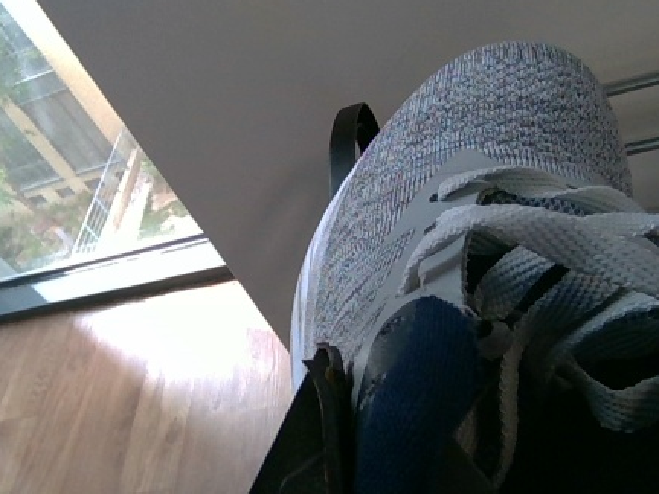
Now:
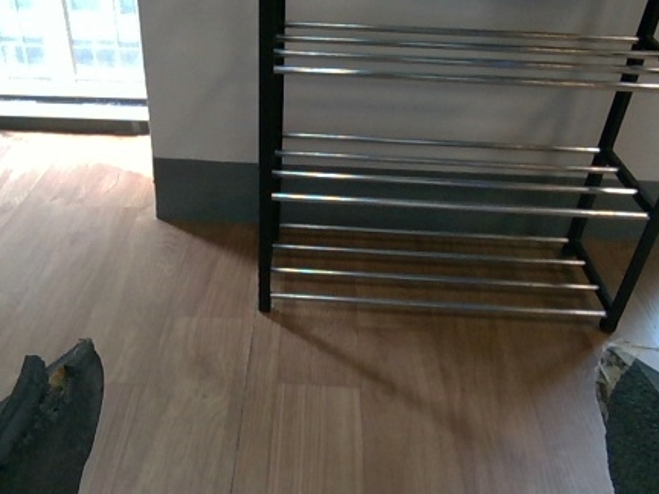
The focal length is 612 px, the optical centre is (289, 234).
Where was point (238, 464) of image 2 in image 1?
hidden
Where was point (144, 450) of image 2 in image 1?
hidden
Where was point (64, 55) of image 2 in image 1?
hidden
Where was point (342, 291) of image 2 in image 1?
hidden
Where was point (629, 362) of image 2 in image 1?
on the gripper
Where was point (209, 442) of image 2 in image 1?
hidden
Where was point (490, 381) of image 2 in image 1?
out of view
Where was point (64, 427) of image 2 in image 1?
on the gripper
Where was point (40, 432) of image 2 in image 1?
on the gripper
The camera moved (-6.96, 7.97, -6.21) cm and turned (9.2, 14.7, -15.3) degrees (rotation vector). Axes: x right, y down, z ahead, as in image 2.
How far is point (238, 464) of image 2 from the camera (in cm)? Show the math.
In image 1: hidden, so can't triangulate
Depth: about 66.2 cm
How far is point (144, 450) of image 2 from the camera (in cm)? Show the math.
In image 1: hidden, so can't triangulate
Depth: about 67.3 cm
